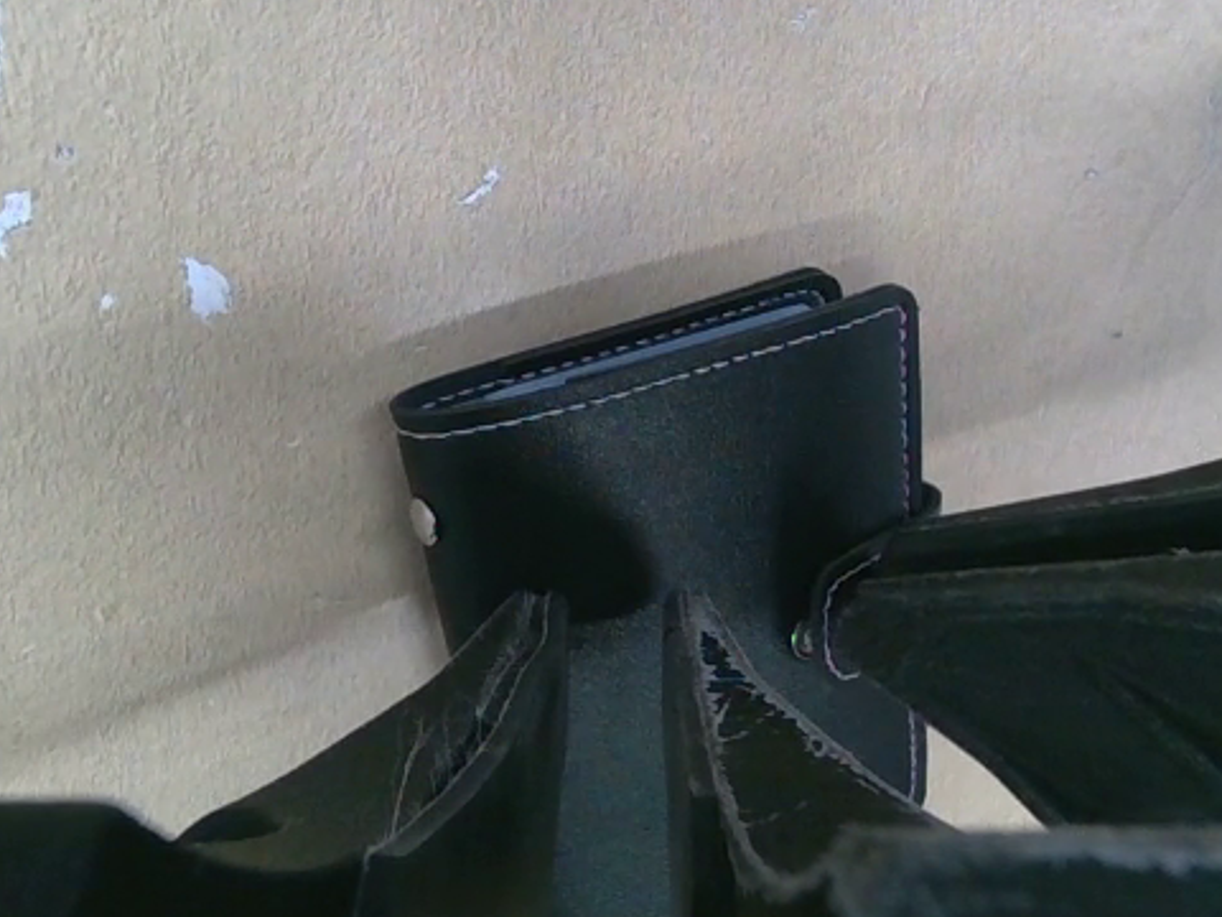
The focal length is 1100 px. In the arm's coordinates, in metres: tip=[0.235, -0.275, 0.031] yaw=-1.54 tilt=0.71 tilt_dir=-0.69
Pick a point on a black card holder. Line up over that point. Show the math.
Black card holder: at (665, 457)
Spot straight below the gripper: (590, 594)
Error right in the image ~ 0.012 m
Error up in the image ~ 0.019 m
Image right, in the arm's axes = (cos(yaw), sin(yaw)) = (cos(-1.54), sin(-1.54)) = (0.031, -1.000)
Image up, in the arm's axes = (-sin(yaw), cos(yaw)) = (1.000, 0.031)
Move = error right * image right + error up * image up = 0.012 * (0.031, -1.000) + 0.019 * (1.000, 0.031) = (0.019, -0.011) m
Target = tip + move = (0.235, -0.275) + (0.019, -0.011) = (0.254, -0.286) m
Length of the move = sqrt(0.019**2 + (-0.011)**2) = 0.022 m
Lined up before the move (within 0.02 m)? 0.022 >= 0.02, so no
